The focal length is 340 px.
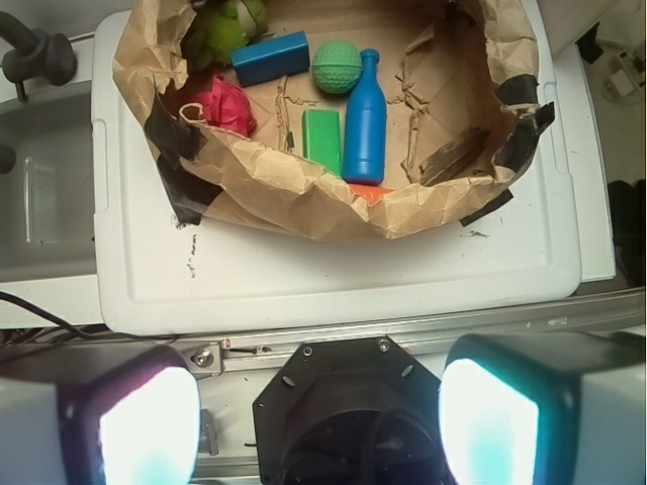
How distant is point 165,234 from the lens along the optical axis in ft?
0.906

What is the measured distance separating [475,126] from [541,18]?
131mm

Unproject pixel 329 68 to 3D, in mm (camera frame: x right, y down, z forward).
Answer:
(16, -135, 246)

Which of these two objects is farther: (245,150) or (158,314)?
(158,314)

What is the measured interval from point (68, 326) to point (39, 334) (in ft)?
0.116

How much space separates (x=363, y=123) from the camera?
0.251 metres

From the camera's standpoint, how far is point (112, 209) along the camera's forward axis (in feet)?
0.907

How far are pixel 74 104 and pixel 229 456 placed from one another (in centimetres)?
33.6

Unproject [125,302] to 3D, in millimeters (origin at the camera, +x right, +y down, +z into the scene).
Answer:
(-152, 46, 273)

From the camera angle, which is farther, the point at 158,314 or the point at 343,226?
the point at 158,314

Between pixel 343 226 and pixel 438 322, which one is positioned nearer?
pixel 343 226

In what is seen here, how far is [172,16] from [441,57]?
0.214m

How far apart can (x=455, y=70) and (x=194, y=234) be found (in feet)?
0.853

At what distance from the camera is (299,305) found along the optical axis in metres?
0.271

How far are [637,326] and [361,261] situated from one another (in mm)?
256

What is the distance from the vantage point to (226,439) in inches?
10.50

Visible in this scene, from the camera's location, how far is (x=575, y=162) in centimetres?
27.0

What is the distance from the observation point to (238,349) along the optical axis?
0.271 m

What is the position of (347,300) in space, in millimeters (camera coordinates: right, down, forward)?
(32, 43, 270)

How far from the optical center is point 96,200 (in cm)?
27.7

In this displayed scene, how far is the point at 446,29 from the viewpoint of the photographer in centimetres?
27.1
